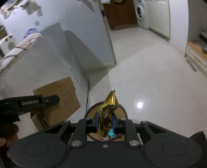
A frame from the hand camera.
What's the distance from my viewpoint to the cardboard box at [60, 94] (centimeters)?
Roughly 22.7 cm

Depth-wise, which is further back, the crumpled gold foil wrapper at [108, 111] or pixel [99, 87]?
Pixel [99, 87]

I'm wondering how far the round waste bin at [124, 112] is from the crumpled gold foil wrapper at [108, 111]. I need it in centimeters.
Roughly 39.6 cm

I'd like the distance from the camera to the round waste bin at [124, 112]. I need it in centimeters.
Roughly 49.3 cm

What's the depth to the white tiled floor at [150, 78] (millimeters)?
Roughly 940 mm

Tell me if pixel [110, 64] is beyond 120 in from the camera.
No

